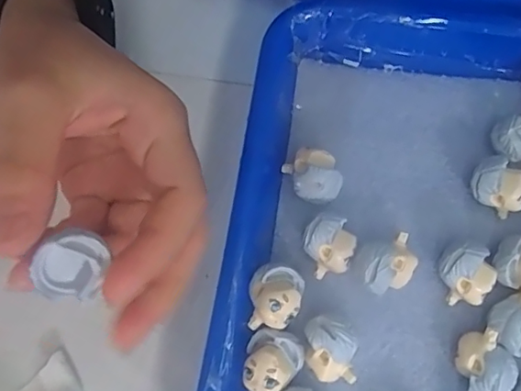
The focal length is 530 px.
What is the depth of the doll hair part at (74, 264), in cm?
16.4
